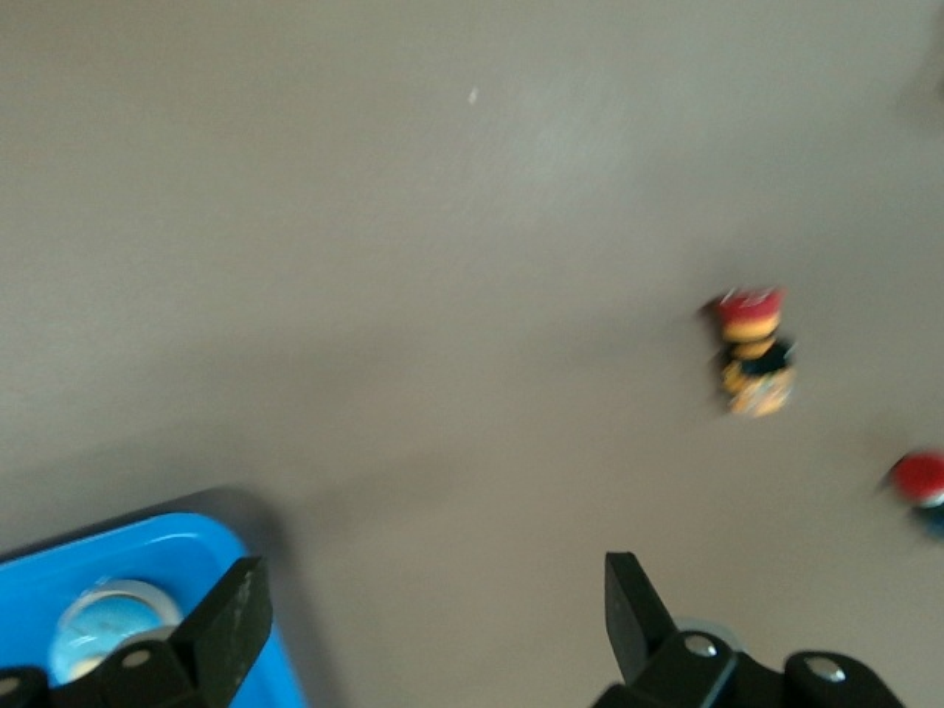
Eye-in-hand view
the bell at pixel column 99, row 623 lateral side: Left
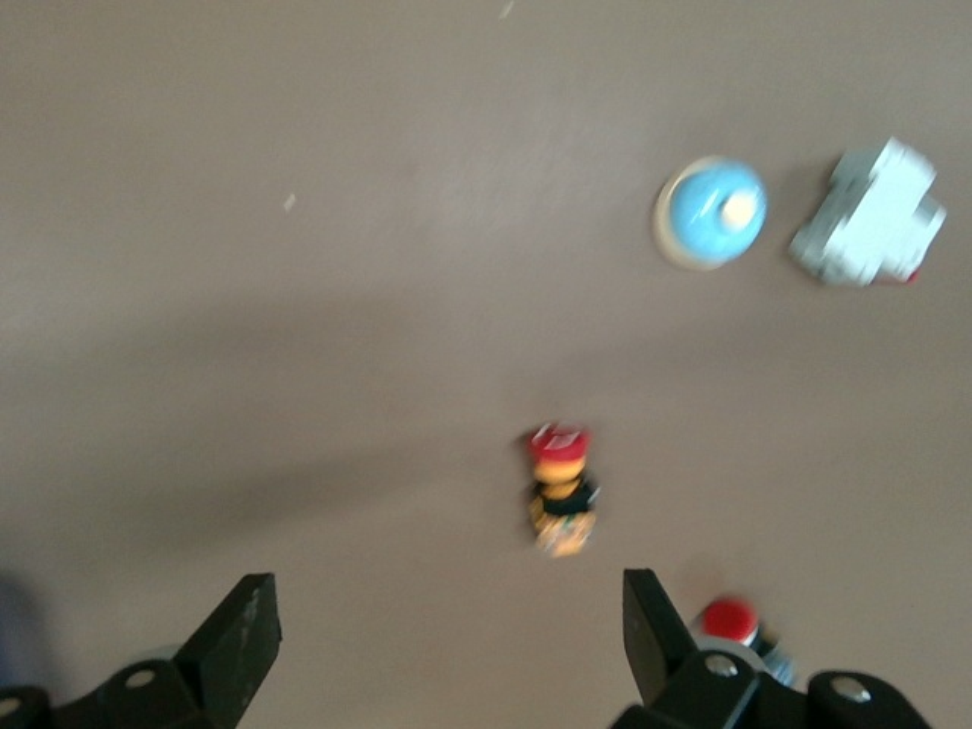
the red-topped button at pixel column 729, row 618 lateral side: Right
